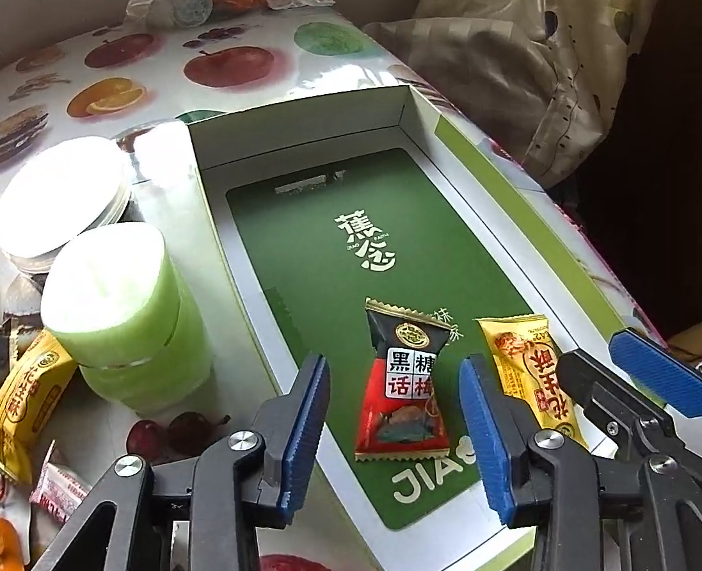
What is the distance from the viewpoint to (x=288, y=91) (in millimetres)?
279

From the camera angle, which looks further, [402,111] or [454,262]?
[402,111]

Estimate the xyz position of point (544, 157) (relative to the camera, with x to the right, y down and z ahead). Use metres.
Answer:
(0.281, -0.187, 0.505)

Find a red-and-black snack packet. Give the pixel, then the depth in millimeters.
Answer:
(400,392), 144 millimeters

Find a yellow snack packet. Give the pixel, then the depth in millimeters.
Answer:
(529, 373), 149 millimeters

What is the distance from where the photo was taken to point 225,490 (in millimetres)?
67

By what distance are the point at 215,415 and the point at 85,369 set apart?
59 mm

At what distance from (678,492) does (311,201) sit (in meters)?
0.206

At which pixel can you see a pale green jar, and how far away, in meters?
(118,309), 0.102 meters

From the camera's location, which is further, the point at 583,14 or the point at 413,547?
the point at 583,14

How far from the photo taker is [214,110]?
0.849 feet

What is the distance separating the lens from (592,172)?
677 mm

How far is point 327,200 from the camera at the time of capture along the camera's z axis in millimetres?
216

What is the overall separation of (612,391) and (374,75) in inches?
11.86

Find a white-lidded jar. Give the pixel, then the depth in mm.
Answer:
(61, 200), 126 mm

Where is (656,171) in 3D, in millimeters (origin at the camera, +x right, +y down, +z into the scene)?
(644, -237, 626)

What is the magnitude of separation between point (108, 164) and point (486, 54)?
1.761ft

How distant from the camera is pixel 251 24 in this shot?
356mm

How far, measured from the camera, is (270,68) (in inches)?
11.79

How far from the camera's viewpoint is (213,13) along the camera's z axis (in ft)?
1.150

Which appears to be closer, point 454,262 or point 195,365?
point 195,365

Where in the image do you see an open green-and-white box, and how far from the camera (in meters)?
(299,110), 0.215 meters
